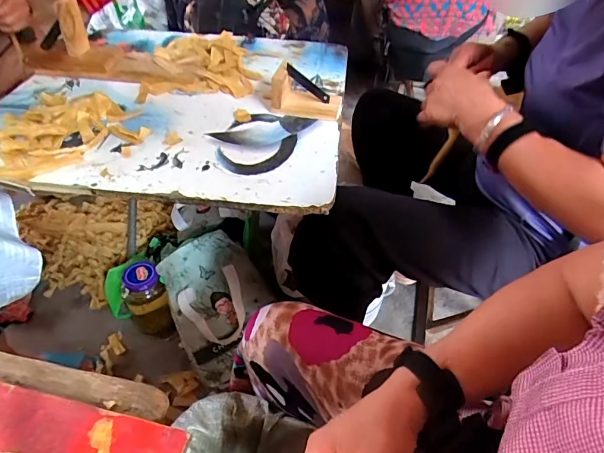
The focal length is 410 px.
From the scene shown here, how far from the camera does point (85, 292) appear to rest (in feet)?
3.337

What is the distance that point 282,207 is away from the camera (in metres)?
0.539

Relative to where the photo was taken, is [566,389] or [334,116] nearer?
[566,389]

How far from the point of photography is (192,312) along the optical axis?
0.790 metres

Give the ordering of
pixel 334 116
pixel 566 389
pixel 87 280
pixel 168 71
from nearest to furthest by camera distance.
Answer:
pixel 566 389 < pixel 334 116 < pixel 168 71 < pixel 87 280

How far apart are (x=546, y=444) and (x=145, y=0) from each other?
6.661ft

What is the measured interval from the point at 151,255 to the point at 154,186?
1.455 feet

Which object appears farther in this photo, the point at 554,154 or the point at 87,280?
the point at 87,280

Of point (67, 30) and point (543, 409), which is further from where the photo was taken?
point (67, 30)

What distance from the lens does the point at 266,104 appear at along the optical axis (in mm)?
744

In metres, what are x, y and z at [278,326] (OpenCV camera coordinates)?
(-0.026, 0.112, 0.455)

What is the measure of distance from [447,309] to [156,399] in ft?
2.621

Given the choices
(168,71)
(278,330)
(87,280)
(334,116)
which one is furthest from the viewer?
(87,280)

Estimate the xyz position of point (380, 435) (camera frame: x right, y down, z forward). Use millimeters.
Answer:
(59, 157, 308)

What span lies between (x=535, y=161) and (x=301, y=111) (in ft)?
1.262

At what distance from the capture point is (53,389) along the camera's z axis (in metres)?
0.422

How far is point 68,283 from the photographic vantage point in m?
1.036

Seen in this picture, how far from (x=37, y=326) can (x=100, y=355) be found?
0.192 m

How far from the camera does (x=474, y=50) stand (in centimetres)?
65.4

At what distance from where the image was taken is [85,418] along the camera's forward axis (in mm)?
392

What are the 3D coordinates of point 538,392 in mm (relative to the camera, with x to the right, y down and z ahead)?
(160, 112, 276)

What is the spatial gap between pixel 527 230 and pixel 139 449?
58.8cm

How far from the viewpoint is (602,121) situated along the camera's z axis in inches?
19.22
